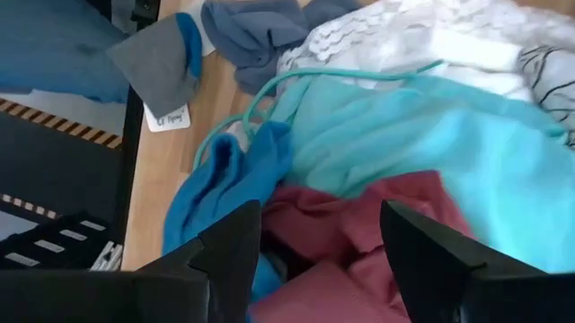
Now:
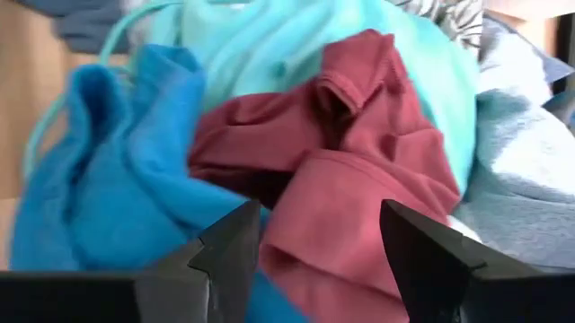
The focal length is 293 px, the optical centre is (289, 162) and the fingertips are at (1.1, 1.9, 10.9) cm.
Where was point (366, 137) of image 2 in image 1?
[368, 275]
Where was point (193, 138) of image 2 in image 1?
[266, 202]
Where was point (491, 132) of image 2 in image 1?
out of view
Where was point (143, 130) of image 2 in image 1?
[233, 192]
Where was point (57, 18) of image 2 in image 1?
[238, 69]
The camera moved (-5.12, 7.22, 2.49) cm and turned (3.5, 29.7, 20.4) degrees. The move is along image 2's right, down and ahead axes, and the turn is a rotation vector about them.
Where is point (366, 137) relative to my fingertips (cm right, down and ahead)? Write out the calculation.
Same point in image 1: (368, 275)
Lens distortion: small
Corrected for the turn = (368, 275) rotated by (-3.5, -29.7, -20.4) degrees = (254, 284)
Disparity in y = 284 - 137 = 147 px
Pixels from centre = 284 - 162 = 122 px
Depth = (focal length * move down - pixels from centre * move ahead) / disparity = (293 * 7.22 - 122 * 2.49) / 147 = (2115.46 - 303.78) / 147 = 1811.68 / 147 = 12.3 cm
Right of the camera = (x - centre x) * depth / focal length = (366 - 289) * 12.3 / 293 = 3.2 cm
Down from the camera = (y - centre y) * depth / focal length = (137 - 162) * 12.3 / 293 = -1.0 cm
From the fingertips = (right, down, depth) - fingertips = (3.2, -1.0, 12.3) - (1.1, 1.9, 10.9) = (2.1, -2.9, 1.4) cm
Would the fingertips close on that exact spot? no
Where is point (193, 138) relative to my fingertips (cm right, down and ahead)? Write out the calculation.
Same point in image 1: (266, 202)
Lens distortion: small
Corrected for the turn = (266, 202) rotated by (-3.5, -29.7, -20.4) degrees = (117, 267)
Disparity in y = 267 - 138 = 129 px
Pixels from centre = 267 - 162 = 105 px
Depth = (focal length * move down - pixels from centre * move ahead) / disparity = (293 * 7.22 - 105 * 2.49) / 129 = (2115.46 - 261.45) / 129 = 1854.01 / 129 = 14.4 cm
Right of the camera = (x - centre x) * depth / focal length = (193 - 289) * 14.4 / 293 = -4.7 cm
Down from the camera = (y - centre y) * depth / focal length = (138 - 162) * 14.4 / 293 = -1.2 cm
From the fingertips = (right, down, depth) - fingertips = (-4.7, -1.2, 14.4) - (1.1, 1.9, 10.9) = (-5.8, -3.1, 3.5) cm
Would the fingertips close on that exact spot? no
